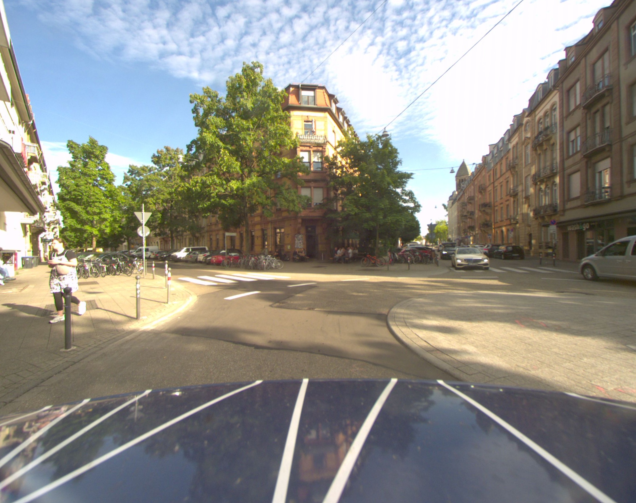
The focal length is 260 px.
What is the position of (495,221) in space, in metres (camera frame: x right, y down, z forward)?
(28.78, -4.86, 44.27)

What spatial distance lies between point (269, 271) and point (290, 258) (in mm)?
8786

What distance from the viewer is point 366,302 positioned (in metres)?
7.60

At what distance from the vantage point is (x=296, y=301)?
25.9ft

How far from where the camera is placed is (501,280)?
11.9 metres

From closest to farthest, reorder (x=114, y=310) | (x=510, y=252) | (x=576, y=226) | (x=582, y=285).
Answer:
(x=114, y=310), (x=582, y=285), (x=576, y=226), (x=510, y=252)

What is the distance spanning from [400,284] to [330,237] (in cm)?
1682

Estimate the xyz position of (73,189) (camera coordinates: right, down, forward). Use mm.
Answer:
(-22166, -5578, 22446)

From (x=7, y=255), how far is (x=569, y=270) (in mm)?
32169

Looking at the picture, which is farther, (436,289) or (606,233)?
(606,233)

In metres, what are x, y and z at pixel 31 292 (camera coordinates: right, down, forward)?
(-11.25, 1.60, 9.72)

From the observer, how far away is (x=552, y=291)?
8970 millimetres

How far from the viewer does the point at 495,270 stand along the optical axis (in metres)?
16.4

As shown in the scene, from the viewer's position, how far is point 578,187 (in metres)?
21.7

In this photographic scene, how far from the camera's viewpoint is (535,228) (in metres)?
29.3

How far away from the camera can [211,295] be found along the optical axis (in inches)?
359

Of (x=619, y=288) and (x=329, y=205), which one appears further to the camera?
(x=329, y=205)

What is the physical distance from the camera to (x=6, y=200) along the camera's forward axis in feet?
30.2

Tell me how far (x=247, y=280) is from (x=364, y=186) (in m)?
11.9

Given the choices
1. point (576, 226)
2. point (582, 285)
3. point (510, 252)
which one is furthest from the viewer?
point (510, 252)

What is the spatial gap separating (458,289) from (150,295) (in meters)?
10.7

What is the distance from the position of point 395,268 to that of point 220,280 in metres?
11.5
